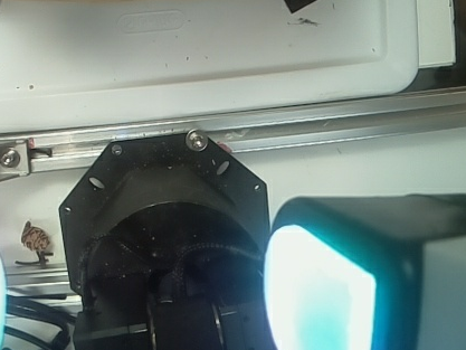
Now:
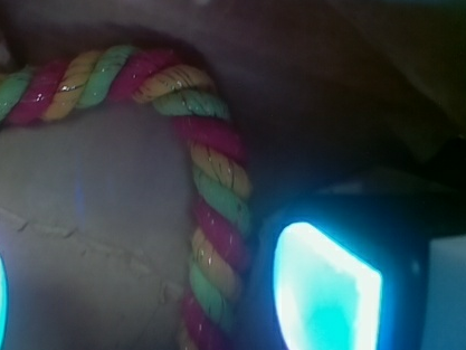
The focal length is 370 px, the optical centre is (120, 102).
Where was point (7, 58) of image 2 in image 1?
out of view
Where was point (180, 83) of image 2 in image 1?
out of view
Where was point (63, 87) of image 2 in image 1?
out of view
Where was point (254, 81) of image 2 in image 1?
out of view
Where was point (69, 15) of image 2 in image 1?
out of view
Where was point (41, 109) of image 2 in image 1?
out of view
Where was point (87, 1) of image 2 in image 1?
out of view
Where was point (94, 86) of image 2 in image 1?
out of view
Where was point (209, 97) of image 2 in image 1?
out of view
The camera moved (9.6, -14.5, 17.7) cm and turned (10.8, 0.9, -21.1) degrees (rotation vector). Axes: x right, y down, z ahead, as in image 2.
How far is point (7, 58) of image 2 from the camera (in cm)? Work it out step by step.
Match in image 1: out of view, so can't triangulate
Depth by eye: about 12.9 cm
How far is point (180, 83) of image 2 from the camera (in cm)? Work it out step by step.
Match in image 1: out of view, so can't triangulate
Depth by eye: about 11.9 cm
